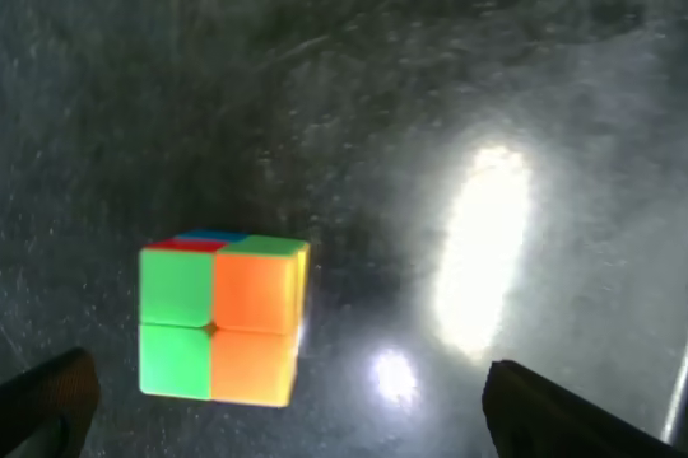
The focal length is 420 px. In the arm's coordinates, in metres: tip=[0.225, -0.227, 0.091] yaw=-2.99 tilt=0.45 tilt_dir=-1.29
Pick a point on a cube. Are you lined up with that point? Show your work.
Cube: at (221, 317)
Going straight down, the gripper lands at: (326, 271)
Offset right in the picture ≈ -0.029 m
Offset up in the picture ≈ -0.002 m
Picture right, in the arm's axes = (cos(yaw), sin(yaw)) = (cos(-2.99), sin(-2.99)) = (-0.989, -0.151)
Picture up, in the arm's axes = (-sin(yaw), cos(yaw)) = (0.151, -0.989)
Move = offset right * picture right + offset up * picture up = -0.029 * (-0.989, -0.151) + (-0.002) * (0.151, -0.989) = (0.028, 0.006) m
New position = tip + move = (0.225, -0.227) + (0.028, 0.006) = (0.253, -0.221) m
Length of the move = sqrt(0.028^2 + 0.006^2) = 0.029 m
Lined up (within 0.02 m)? 0.029 >= 0.02, so no
